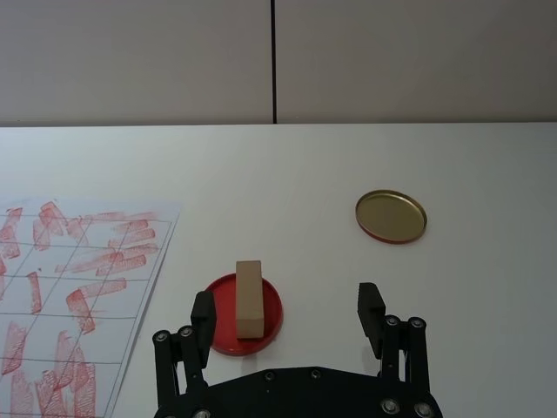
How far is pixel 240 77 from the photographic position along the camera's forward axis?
1.319 feet

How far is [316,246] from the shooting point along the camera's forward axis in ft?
1.00

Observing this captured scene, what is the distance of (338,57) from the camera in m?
0.39

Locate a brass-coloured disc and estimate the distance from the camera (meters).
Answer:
[391, 217], 0.328 meters

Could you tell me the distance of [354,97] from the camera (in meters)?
0.42

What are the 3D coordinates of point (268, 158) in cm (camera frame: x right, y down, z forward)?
(-1.3, -5.8, 38.8)

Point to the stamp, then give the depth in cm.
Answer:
[250,300], 22.3 cm

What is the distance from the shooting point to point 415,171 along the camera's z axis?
1.232 feet

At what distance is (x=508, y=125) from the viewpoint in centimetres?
44.4

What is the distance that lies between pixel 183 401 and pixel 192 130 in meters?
0.37

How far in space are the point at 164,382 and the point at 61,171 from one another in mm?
326

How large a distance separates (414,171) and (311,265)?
0.566 feet

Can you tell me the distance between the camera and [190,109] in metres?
0.43

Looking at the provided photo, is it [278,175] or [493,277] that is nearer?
[493,277]

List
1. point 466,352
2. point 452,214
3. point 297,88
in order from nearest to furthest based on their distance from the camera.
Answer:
point 466,352 < point 452,214 < point 297,88

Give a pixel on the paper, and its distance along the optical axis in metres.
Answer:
[77,286], 0.275 metres

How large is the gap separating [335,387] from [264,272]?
0.611ft

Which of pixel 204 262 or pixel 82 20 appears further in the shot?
pixel 82 20

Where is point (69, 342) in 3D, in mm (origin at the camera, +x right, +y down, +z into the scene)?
(-153, 97, 246)

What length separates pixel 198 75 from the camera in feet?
1.31
